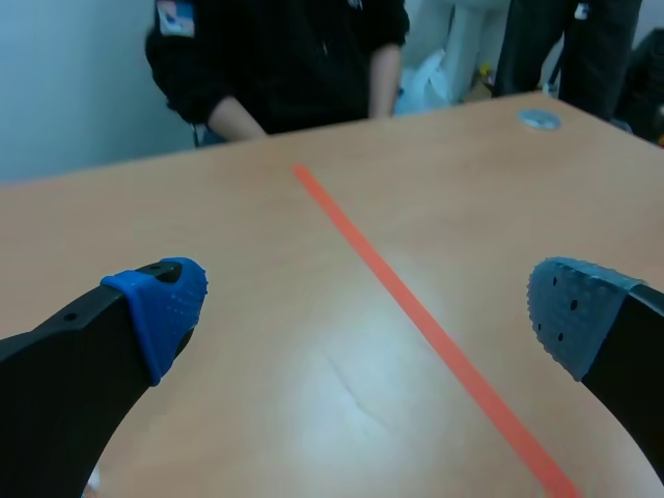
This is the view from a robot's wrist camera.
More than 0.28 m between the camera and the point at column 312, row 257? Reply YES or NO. YES.
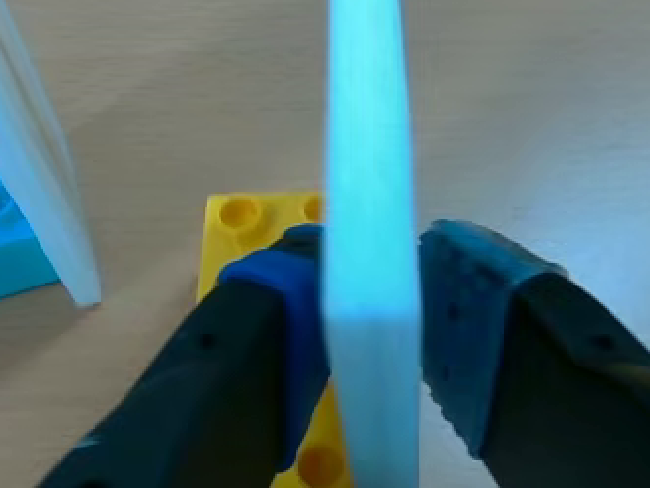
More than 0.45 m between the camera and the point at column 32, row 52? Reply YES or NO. NO.
